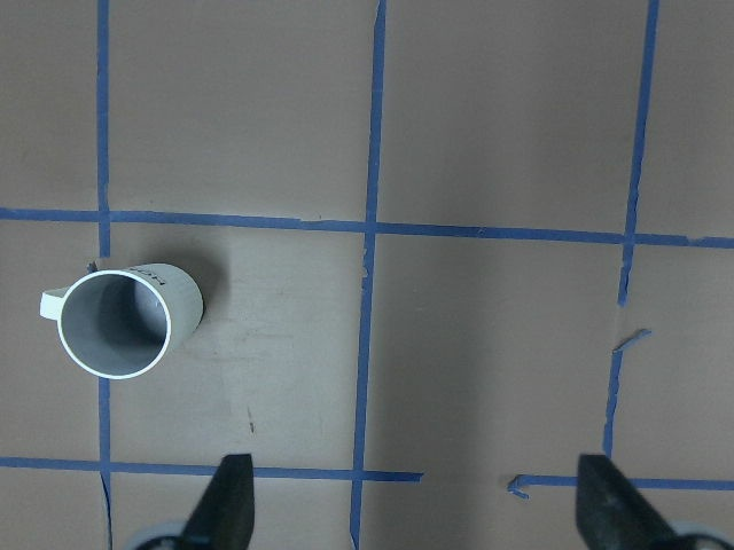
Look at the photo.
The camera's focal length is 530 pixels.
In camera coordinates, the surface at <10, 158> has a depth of 47.2 centimetres.
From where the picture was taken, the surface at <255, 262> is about 48.8 centimetres away.
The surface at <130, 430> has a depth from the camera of 50.4 centimetres.
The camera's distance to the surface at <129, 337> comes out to 47.9 centimetres.
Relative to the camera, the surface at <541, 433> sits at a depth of 51.2 centimetres.
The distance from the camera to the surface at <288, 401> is 50.4 centimetres.
